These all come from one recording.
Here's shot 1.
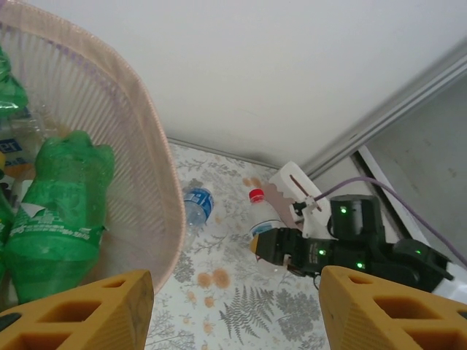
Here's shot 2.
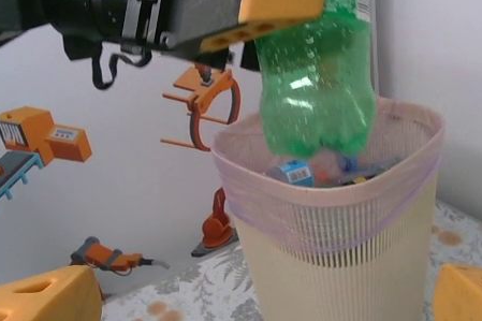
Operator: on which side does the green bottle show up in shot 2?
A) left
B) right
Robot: B
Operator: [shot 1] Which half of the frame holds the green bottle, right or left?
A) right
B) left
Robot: B
